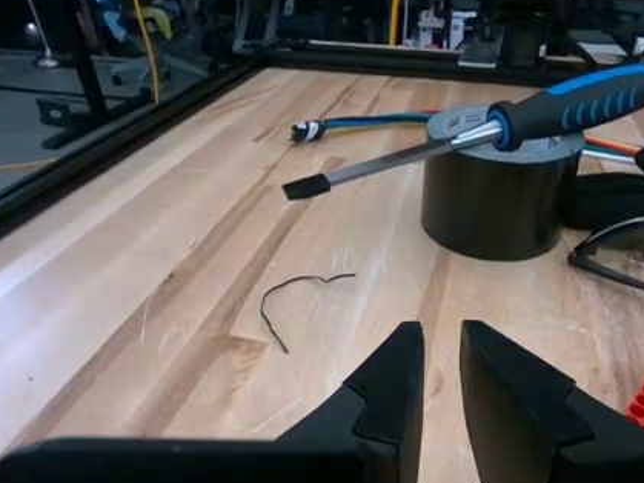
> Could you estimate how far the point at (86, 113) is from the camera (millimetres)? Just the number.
3267
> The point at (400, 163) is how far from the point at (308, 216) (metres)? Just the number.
0.116
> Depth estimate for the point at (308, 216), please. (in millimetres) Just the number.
393
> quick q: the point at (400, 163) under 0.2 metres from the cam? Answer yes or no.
no
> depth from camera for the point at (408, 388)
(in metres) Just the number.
0.071
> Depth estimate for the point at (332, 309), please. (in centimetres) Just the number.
29.9
